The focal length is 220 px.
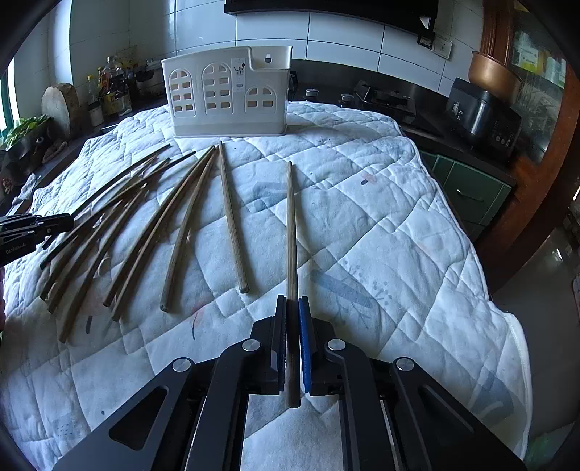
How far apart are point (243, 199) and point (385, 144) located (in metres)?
0.259

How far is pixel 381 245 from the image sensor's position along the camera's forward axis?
17.7 centimetres

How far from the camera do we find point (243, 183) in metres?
0.221

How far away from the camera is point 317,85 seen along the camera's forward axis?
0.788 meters

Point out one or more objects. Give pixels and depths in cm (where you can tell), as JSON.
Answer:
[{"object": "round wooden chopping block", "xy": [61, 105]}, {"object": "single separate chopstick", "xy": [230, 218], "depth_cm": 18.4}]

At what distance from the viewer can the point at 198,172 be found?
0.230 meters

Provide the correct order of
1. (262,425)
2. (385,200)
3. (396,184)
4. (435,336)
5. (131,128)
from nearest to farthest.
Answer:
(262,425) → (435,336) → (385,200) → (396,184) → (131,128)

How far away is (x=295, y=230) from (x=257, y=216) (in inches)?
1.58

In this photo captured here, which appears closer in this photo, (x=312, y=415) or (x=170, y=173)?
(x=312, y=415)

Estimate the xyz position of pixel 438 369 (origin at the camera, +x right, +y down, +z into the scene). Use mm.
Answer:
(98, 81, 106)

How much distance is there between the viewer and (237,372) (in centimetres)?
6.4

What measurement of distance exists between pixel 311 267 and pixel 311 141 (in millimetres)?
219

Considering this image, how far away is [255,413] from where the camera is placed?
95 millimetres

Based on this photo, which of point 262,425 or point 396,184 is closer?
point 262,425

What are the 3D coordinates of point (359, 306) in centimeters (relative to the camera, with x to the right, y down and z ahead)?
(4.7, 4.0, 14.1)

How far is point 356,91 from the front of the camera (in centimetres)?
69.8

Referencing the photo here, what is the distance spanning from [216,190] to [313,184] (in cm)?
10.1

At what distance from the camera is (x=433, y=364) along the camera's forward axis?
4.30 inches
